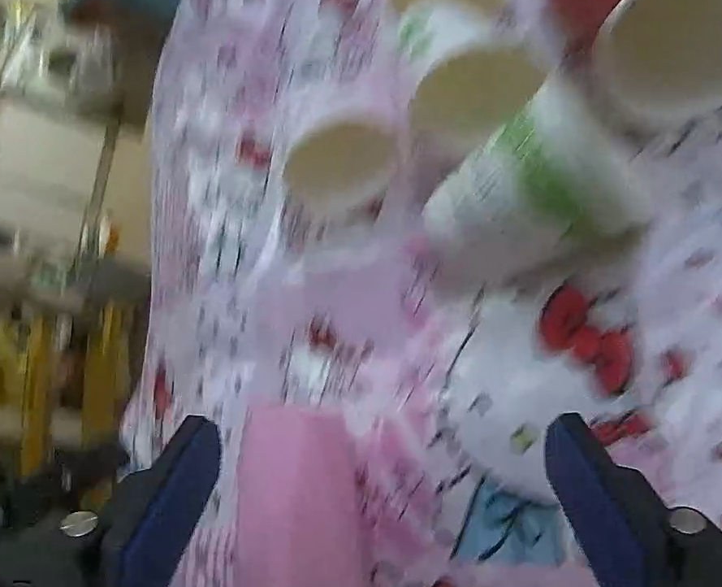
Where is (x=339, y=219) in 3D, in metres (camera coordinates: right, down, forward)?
(-0.014, -0.047, 0.320)

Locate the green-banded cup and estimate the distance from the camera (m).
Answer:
(532, 178), 0.173 m

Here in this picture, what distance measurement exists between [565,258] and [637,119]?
73 millimetres

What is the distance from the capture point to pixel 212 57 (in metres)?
0.489

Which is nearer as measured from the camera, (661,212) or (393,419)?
(661,212)

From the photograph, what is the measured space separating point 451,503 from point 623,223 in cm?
14.1

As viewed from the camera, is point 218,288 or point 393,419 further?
point 218,288

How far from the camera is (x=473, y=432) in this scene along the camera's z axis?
0.696ft

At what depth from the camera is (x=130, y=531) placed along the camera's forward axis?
0.072 meters

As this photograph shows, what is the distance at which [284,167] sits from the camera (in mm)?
266

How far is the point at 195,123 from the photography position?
46.5 centimetres

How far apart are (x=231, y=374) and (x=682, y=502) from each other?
0.289 metres

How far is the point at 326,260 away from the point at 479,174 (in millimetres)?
147

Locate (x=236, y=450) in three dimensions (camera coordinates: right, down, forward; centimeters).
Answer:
(-8.2, 10.2, 31.0)

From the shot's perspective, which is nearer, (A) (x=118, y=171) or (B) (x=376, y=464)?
(B) (x=376, y=464)

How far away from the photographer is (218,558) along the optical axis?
0.904ft

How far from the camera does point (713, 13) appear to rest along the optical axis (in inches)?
5.49

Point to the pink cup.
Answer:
(297,528)

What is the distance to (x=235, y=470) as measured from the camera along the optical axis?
0.304m
